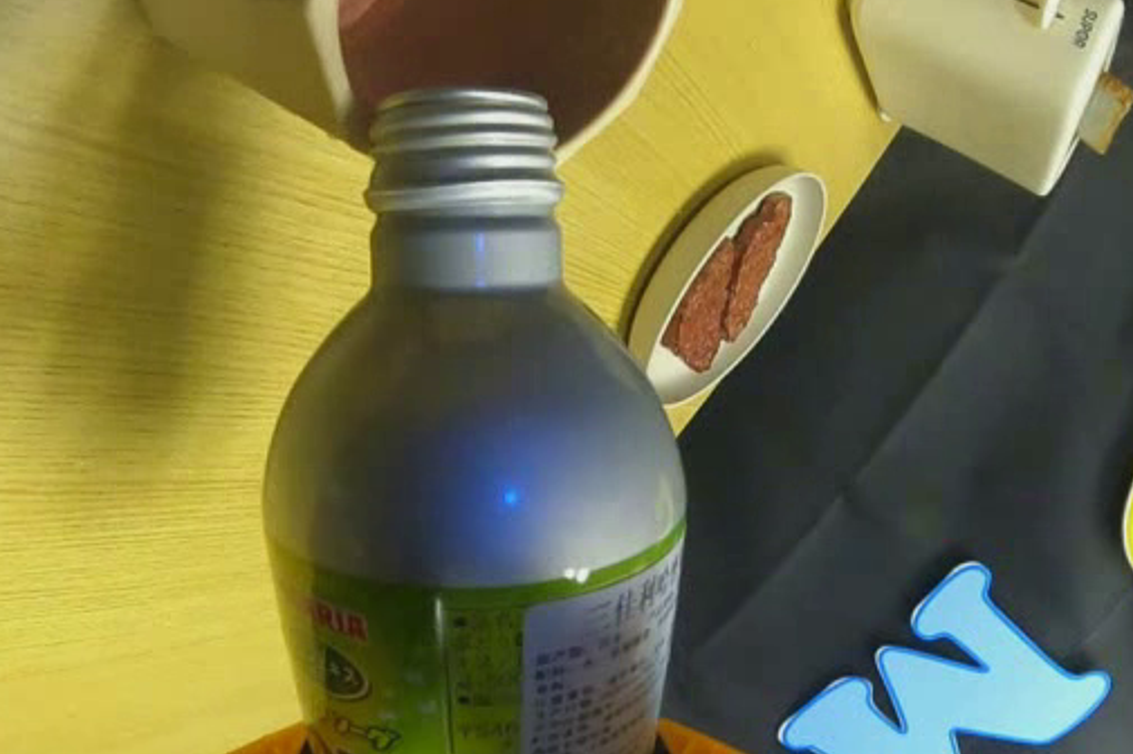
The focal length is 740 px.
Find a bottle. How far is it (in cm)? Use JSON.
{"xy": [470, 454], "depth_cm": 8.2}
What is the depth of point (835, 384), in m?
0.715
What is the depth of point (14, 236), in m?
0.177
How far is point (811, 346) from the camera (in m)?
0.724
